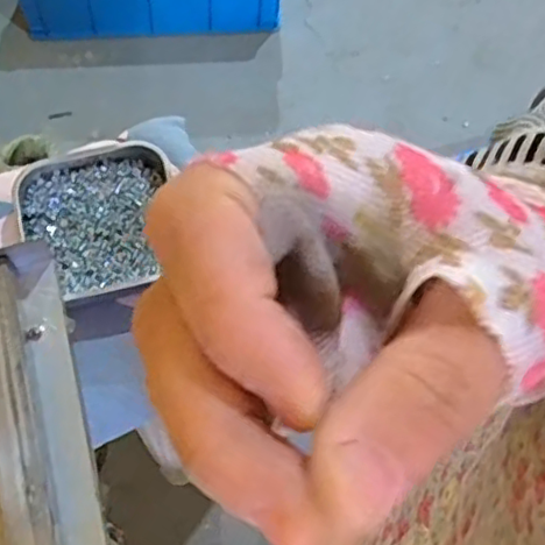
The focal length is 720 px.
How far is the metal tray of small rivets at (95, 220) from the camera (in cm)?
81.0
